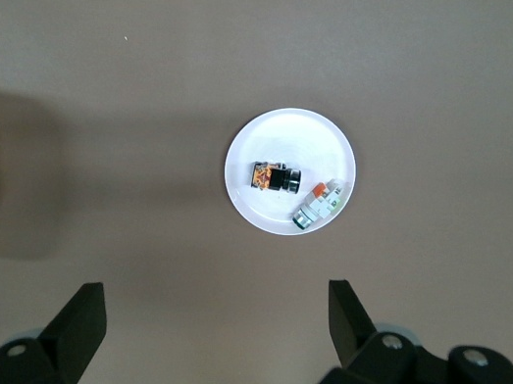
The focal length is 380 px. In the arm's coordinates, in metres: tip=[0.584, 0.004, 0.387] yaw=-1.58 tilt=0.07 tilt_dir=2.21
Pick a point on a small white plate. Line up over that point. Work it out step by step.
Small white plate: at (296, 138)
Going straight down, the gripper lands at: (247, 148)
Gap right in the picture ≈ 0.070 m
Gap up in the picture ≈ 0.015 m
Picture right, in the arm's axes = (cos(yaw), sin(yaw)) = (cos(-1.58), sin(-1.58)) = (-0.009, -1.000)
Picture up, in the arm's axes = (-sin(yaw), cos(yaw)) = (1.000, -0.009)
Move = gap right × picture right + gap up × picture up = 0.070 × (-0.009, -1.000) + 0.015 × (1.000, -0.009) = (0.014, -0.070) m
Target = tip + move = (0.584, 0.004) + (0.014, -0.070) = (0.598, -0.066) m
Length of the move = √(0.014² + (-0.070)²) = 0.071 m
Lined up before the move (within 0.02 m)? 0.071 ≥ 0.02, so no
